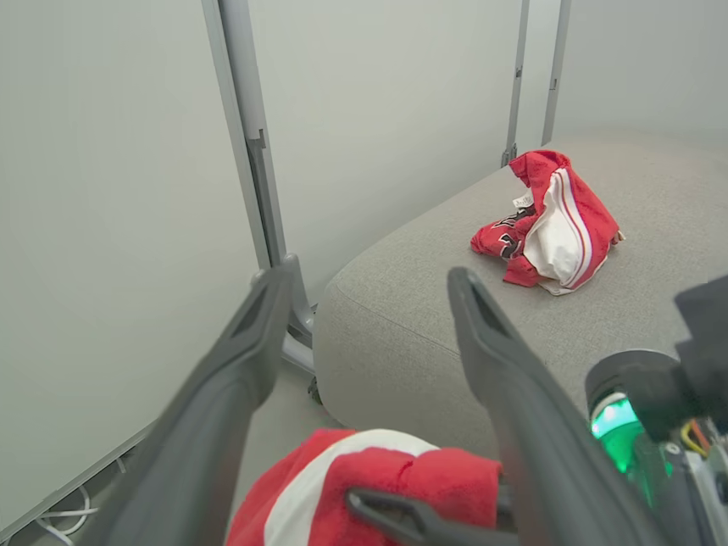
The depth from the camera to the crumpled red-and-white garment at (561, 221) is 0.475 m.
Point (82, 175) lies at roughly 0.538 m from the camera.
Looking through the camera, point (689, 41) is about 1.009 m away.
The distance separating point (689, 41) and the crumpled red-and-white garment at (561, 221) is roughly 1.007 m.
